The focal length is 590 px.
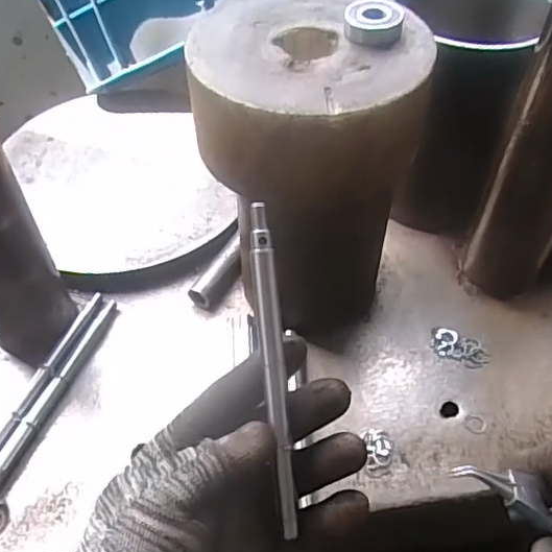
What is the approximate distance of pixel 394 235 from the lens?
1.800 ft

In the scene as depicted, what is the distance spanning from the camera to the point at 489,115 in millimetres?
464

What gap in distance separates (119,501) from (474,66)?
0.394m

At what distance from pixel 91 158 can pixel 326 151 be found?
1.113ft

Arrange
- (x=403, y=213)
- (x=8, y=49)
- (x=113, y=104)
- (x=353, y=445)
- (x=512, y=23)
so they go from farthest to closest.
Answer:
1. (x=8, y=49)
2. (x=113, y=104)
3. (x=403, y=213)
4. (x=512, y=23)
5. (x=353, y=445)

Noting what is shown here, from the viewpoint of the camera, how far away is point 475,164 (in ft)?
1.612

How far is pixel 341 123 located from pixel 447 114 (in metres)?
0.215

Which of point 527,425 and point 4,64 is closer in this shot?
point 527,425

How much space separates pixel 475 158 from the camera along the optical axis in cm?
48.9

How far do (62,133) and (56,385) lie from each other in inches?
11.52

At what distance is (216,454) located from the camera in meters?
0.273

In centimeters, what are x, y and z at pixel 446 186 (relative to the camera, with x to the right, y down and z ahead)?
(15.0, -7.9, 52.0)

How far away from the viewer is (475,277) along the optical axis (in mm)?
506

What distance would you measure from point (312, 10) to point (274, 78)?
0.265ft

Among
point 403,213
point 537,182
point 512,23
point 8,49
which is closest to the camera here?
point 537,182

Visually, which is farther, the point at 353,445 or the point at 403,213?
the point at 403,213

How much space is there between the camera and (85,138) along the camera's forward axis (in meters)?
0.608

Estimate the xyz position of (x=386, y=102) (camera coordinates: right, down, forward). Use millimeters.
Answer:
(58, -91, 312)

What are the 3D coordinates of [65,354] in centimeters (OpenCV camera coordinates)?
(-16.3, 6.0, 45.8)

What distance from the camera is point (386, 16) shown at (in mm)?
350

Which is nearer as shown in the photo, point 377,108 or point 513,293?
point 377,108

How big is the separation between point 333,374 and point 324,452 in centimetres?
17.3

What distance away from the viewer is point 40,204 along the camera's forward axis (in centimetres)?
54.5
